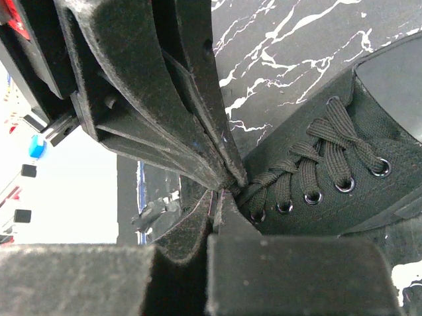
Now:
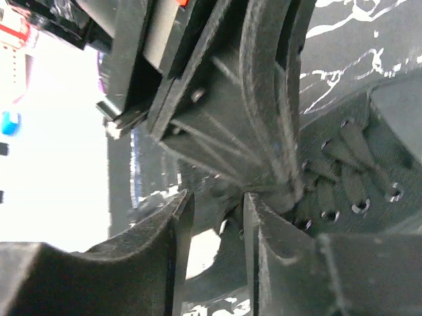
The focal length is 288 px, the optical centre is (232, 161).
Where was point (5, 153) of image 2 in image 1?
[34, 175]
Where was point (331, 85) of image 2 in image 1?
[321, 71]
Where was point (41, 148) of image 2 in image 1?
[62, 166]
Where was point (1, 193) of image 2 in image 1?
[29, 212]
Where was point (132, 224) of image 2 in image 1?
[138, 231]
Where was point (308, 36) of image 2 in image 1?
[295, 28]
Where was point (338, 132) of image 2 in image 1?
[323, 111]
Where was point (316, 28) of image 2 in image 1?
[304, 19]
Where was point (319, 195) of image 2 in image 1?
[301, 177]
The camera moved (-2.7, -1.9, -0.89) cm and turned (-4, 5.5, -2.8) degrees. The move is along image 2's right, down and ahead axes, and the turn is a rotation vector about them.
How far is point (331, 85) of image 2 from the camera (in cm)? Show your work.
Same point in image 1: (321, 71)
Lens distortion: small
Without the rotation = (321, 71) rotated by (4, -5.5, 2.8) degrees = (298, 55)
Shift in x = 298 - 331 = -33 px
Pixels from centre = 298 - 232 = 66 px
Depth = (focal length * move right - pixels from centre * move ahead) / shift = (288 * (-2.7) - 66 * (-0.89)) / (-33) = (-777.6 - (-58.74)) / (-33) = -718.86 / (-33) = 21.8 cm
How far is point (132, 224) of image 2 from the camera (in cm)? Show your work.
Same point in image 1: (138, 231)
Lens distortion: small
Without the rotation = (138, 231) rotated by (4, -5.5, 2.8) degrees = (105, 207)
Shift in x = 105 - 132 = -27 px
Pixels from centre = 105 - 232 = -127 px
Depth = (focal length * move right - pixels from centre * move ahead) / shift = (288 * (-2.7) - (-127) * (-0.89)) / (-27) = (-777.6 - 113.03) / (-27) = -890.63 / (-27) = 33.0 cm
